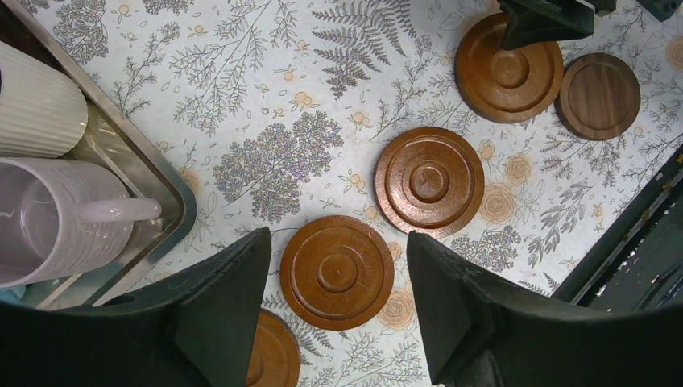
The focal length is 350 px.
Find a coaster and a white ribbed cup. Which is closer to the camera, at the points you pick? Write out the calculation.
Coaster: pixel (337, 262), depth ~ 33.5 cm
White ribbed cup: pixel (43, 108), depth ~ 26.8 cm
Depths: 26.8 < 33.5
Closer to the camera: white ribbed cup
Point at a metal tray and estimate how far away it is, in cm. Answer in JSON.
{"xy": [114, 147], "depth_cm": 32.6}
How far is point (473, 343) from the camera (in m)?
0.08
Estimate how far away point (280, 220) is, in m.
0.34
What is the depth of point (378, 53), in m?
0.34
